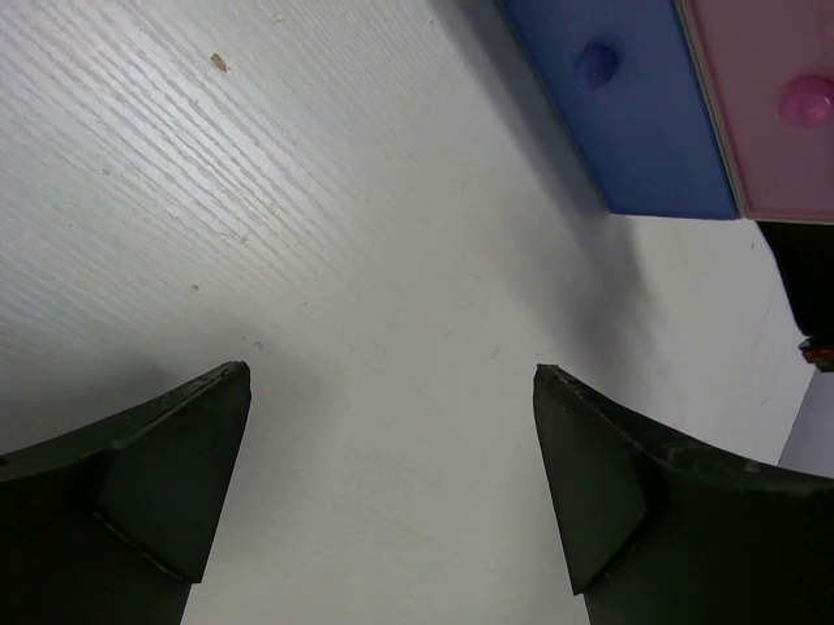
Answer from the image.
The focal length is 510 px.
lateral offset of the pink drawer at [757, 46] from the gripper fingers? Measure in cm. 13.7 right
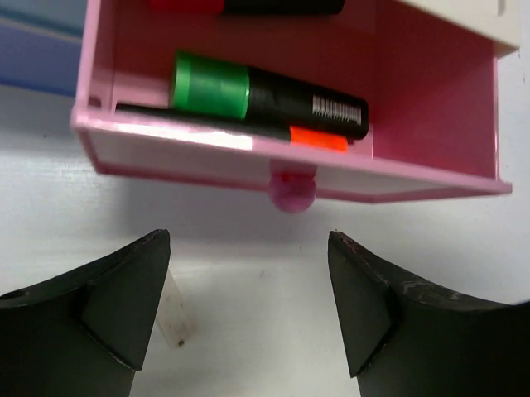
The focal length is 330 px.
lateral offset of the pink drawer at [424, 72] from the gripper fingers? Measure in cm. 8.8 right
